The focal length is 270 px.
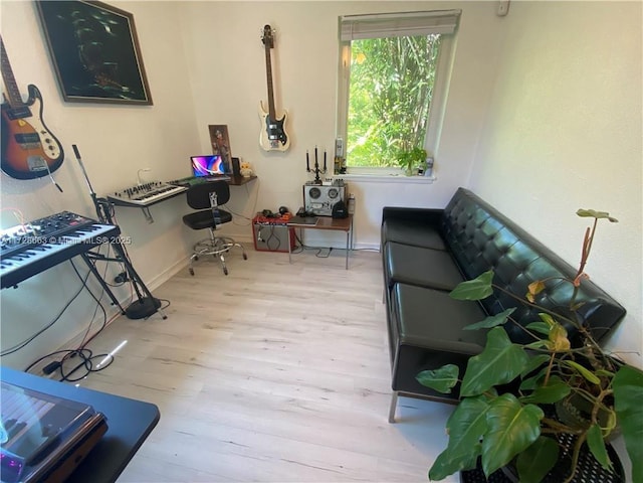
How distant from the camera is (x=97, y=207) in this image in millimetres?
1816

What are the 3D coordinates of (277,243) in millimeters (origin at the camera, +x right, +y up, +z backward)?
(-500, -17, -3107)

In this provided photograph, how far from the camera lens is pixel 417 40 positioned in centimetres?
245

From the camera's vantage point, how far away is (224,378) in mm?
1613

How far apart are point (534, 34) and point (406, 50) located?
1.05 metres

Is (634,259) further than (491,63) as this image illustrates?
No

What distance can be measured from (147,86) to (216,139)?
762mm

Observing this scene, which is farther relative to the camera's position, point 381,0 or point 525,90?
point 381,0

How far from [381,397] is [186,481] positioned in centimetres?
98

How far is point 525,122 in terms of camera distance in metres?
1.77

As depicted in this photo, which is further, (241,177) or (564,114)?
(241,177)

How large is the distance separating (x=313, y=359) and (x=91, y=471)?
1243 millimetres

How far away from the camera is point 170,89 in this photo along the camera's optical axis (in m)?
2.56

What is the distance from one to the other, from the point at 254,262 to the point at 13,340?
5.75 ft

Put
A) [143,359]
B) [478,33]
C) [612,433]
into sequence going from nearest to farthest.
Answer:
[612,433]
[143,359]
[478,33]

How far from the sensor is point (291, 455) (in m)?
1.24

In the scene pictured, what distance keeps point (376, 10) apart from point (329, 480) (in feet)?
10.5

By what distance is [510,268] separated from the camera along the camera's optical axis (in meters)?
1.44

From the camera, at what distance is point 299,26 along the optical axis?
2453 mm

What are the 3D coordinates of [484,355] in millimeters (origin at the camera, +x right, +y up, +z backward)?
(511, -357, -850)

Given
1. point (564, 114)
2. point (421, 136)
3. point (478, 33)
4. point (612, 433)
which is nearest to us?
point (612, 433)

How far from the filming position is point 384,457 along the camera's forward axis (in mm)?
1238

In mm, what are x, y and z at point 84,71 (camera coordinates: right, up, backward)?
(-1580, 1130, -1813)
